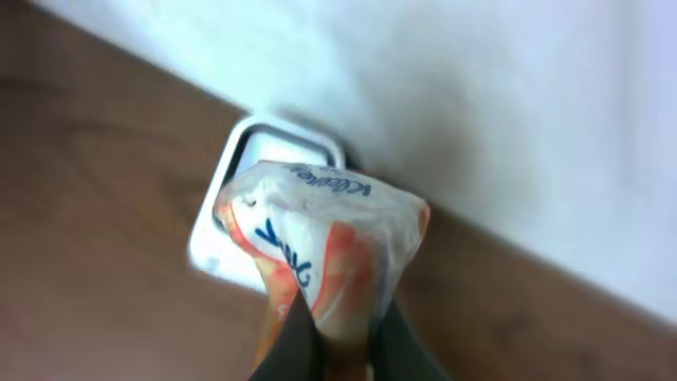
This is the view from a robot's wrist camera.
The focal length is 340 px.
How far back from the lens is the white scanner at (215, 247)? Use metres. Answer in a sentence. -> The range from the camera to the white scanner at (215, 247) is 0.243 metres.
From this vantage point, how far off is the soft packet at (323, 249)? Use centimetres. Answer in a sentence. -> The z-distance from the camera to the soft packet at (323, 249) is 7.4 centimetres.
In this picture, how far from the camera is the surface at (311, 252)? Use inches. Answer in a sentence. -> The surface at (311, 252) has a depth from the camera of 3.0 inches.
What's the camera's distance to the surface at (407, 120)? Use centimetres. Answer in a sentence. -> The distance between the lens and the surface at (407, 120) is 27.3 centimetres.
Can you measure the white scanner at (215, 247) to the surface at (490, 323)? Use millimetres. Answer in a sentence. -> Between the white scanner at (215, 247) and the surface at (490, 323), the distance is 270 millimetres.
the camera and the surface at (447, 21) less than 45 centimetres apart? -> yes
